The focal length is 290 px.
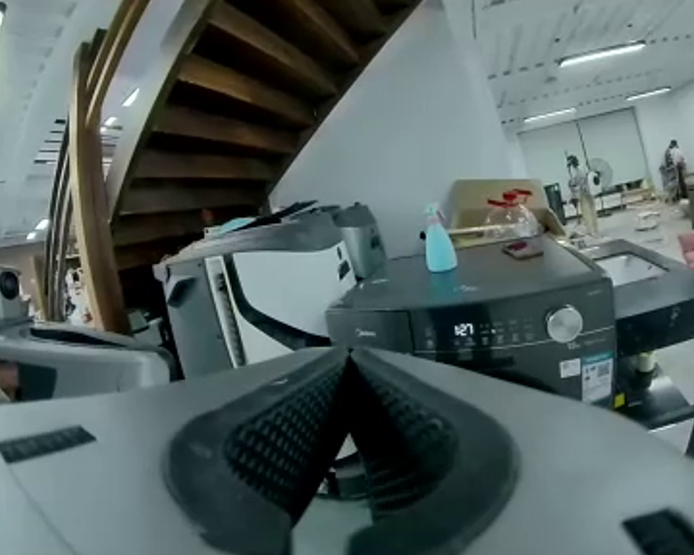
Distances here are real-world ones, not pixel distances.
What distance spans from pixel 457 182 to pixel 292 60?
132.2 cm

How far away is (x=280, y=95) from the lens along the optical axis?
5.240 ft

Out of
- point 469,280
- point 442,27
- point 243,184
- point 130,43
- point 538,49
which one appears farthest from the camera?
point 538,49

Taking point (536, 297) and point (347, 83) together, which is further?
point (347, 83)

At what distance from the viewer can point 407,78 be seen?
5.540 ft

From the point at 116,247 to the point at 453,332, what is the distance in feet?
6.720

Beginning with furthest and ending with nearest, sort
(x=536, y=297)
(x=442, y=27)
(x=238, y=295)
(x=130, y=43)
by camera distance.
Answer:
(x=442, y=27) → (x=130, y=43) → (x=238, y=295) → (x=536, y=297)

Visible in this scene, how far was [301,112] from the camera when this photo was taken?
6.004ft

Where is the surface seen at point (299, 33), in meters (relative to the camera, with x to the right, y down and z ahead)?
(-0.281, -1.325, 1.228)

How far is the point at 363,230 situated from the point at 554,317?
1274 mm

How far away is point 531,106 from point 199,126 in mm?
5794

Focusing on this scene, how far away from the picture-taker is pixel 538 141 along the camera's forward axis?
4848 mm

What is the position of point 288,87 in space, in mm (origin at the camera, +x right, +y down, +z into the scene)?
(-403, -1220, 1606)

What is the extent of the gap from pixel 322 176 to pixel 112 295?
62.28 inches

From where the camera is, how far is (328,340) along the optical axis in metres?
0.931

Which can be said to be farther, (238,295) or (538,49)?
(538,49)

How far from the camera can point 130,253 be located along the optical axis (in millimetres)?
1738

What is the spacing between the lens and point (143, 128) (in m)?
1.030

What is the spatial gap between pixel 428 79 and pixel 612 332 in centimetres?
193.1

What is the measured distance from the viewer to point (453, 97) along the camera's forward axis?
1677 mm

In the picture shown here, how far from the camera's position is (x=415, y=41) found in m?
1.579

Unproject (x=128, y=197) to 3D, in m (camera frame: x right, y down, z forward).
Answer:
(-1.254, -0.390, 1.394)

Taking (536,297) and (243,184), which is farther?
(243,184)
